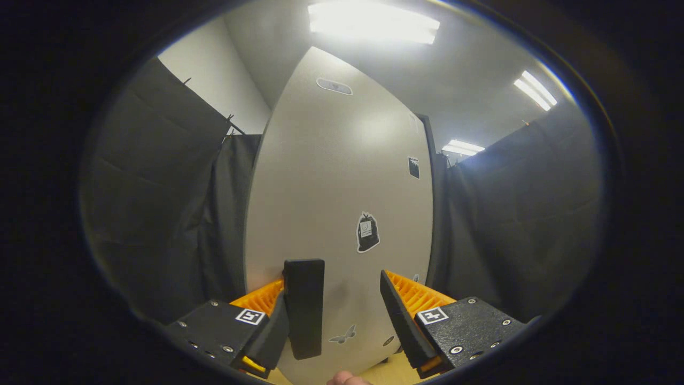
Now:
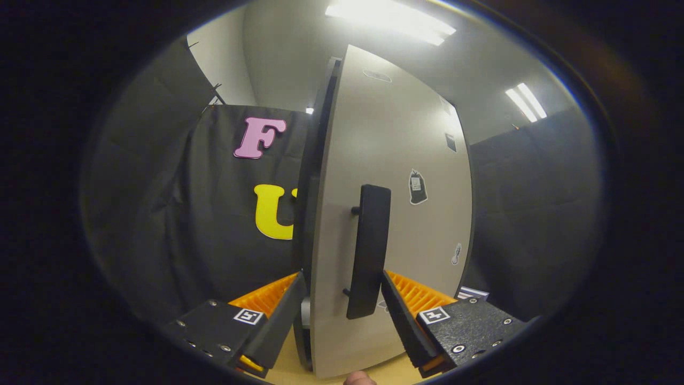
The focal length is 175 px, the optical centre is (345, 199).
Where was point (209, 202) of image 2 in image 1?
[235, 226]
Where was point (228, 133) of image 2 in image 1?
[247, 160]
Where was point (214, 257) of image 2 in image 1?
[240, 274]
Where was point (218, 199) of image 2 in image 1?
[242, 223]
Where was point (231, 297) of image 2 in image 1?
hidden
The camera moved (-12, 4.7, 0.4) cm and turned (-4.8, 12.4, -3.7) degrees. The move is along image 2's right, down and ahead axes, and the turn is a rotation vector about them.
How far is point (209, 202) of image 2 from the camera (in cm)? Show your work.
In image 1: (235, 226)
Lens distortion: too large to triangulate
Estimated depth ≈ 73.2 cm
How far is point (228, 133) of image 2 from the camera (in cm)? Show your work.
In image 1: (247, 160)
Lens distortion: too large to triangulate
Estimated depth ≈ 81.6 cm
